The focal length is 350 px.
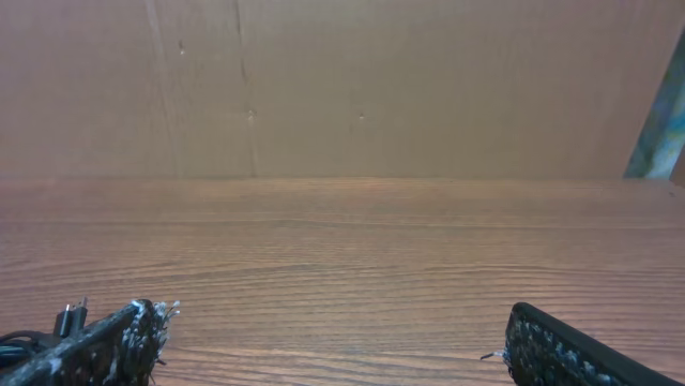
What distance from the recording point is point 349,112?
59.2cm

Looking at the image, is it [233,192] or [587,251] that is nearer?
[587,251]

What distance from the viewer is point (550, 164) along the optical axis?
2.029 feet

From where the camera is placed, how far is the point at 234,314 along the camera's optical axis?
341mm

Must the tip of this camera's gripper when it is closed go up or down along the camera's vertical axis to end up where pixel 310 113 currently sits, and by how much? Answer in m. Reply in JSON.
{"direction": "up", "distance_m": 0.168}

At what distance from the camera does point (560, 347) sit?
7.4cm

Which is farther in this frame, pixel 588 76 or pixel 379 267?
pixel 588 76

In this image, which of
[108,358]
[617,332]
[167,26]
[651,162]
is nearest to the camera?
[108,358]

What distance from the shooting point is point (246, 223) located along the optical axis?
0.496m

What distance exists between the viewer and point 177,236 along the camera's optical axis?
470mm

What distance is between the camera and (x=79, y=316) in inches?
11.77

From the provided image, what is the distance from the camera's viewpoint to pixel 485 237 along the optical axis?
455mm

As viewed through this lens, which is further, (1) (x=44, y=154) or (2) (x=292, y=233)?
(1) (x=44, y=154)

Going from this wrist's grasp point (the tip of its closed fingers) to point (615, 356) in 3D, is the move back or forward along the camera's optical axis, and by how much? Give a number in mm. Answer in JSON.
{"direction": "back", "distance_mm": 29}

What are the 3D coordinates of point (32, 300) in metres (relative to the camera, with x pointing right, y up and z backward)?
(-0.322, -0.115, -0.361)

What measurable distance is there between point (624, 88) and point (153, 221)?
0.767 m

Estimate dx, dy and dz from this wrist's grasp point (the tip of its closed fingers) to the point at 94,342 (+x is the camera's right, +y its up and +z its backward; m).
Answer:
(-0.048, 0.005, 0.027)

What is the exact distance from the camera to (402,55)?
55.0 cm

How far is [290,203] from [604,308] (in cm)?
41.2

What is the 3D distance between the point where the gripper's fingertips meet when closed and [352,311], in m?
0.263

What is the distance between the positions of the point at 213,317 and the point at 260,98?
37.6 cm

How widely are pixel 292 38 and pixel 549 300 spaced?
495 millimetres

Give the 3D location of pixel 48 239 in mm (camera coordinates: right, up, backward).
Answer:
(-395, -66, -467)

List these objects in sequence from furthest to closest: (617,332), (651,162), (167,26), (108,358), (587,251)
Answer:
(651,162)
(167,26)
(587,251)
(617,332)
(108,358)

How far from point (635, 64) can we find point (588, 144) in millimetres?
135

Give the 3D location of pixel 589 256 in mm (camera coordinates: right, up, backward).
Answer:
(301, -79, -414)

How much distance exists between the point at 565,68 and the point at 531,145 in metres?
0.131
